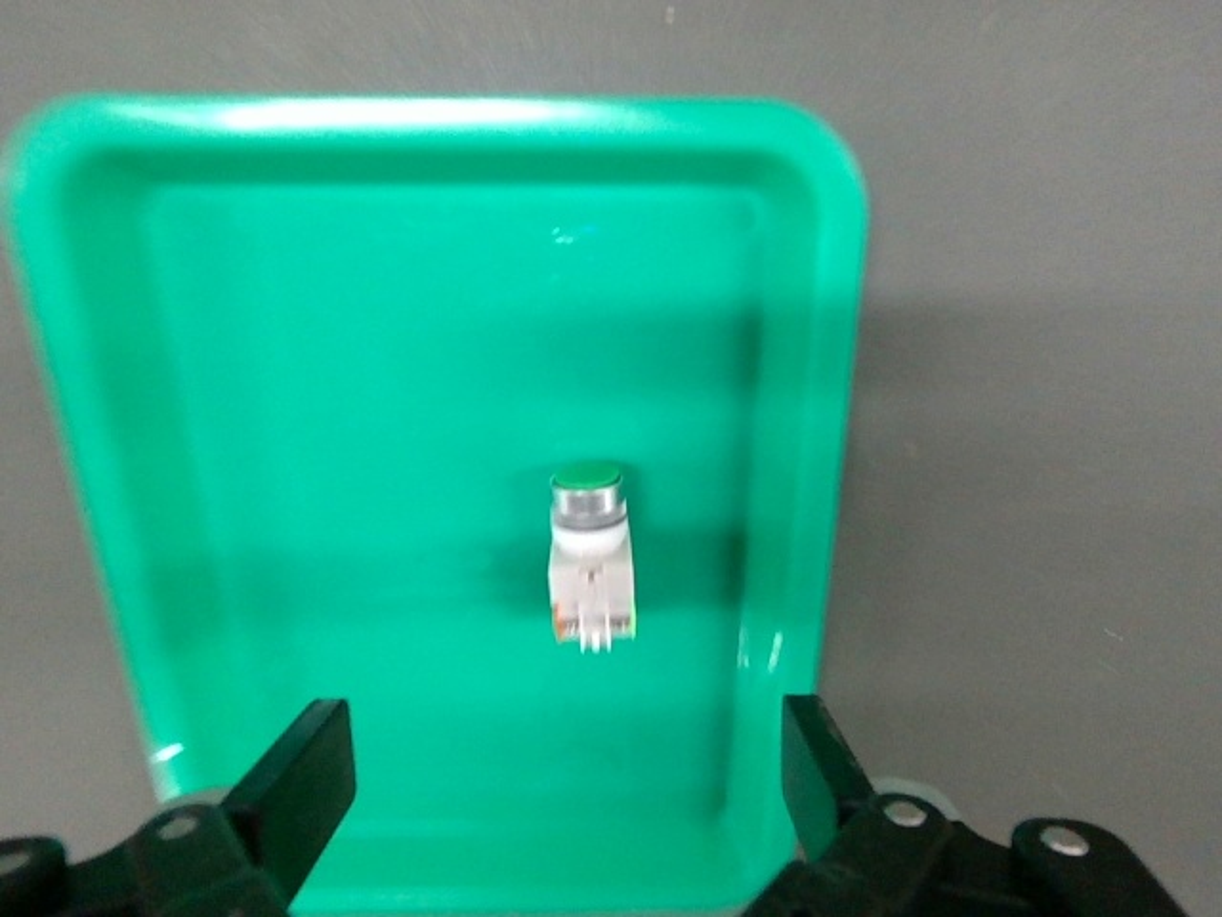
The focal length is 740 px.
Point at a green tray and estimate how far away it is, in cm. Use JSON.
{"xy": [821, 287], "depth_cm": 23.8}
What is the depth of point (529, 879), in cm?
33.2
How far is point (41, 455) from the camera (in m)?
0.28
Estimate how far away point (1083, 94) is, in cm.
24.5
